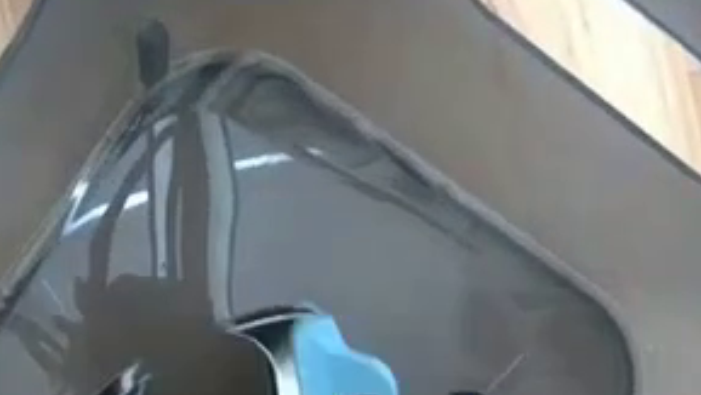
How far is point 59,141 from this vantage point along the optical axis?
14.8cm

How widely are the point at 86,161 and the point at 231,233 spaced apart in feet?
0.100

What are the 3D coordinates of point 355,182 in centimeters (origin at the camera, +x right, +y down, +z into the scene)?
(0.1, -0.3, 16.0)

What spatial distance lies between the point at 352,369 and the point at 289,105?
6.2 cm

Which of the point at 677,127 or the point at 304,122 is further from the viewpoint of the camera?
the point at 677,127

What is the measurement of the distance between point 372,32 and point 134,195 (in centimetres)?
6.0

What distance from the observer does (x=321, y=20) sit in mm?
165

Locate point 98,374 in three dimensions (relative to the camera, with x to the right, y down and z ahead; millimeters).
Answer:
(-47, 33, 142)

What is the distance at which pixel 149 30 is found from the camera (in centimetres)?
15.6

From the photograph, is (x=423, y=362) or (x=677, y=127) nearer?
(x=423, y=362)

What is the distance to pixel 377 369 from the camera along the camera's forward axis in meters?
0.118

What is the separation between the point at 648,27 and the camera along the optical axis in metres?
0.190

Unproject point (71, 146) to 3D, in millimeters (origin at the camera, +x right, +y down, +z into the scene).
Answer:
(-53, -9, 149)

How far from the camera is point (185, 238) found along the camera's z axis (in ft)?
0.494

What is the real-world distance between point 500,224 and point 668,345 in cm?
4.9

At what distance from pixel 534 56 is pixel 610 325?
0.062 m

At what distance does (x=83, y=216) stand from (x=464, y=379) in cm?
8.2

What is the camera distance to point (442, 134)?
168 mm

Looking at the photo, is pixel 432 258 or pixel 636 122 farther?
pixel 636 122

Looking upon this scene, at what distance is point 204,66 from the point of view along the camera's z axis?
0.157 m

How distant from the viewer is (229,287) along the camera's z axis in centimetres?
15.1
